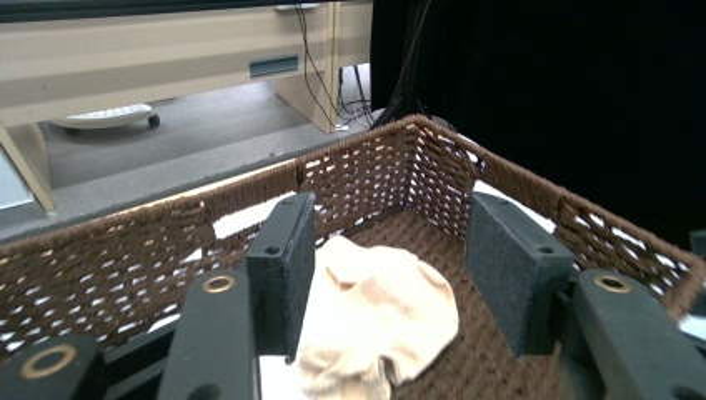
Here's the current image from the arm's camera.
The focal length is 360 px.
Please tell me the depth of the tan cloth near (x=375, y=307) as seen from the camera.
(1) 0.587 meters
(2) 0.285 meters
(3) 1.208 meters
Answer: 2
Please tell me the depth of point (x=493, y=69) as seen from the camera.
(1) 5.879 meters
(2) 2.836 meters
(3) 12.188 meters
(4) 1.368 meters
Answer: 4
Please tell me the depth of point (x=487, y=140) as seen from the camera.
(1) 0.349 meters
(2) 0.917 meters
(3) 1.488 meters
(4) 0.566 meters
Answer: 3
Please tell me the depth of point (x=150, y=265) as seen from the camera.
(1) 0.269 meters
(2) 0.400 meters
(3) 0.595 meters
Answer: 1
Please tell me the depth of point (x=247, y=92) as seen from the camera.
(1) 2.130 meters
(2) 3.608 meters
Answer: 1
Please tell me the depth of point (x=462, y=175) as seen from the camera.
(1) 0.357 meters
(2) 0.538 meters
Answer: 1
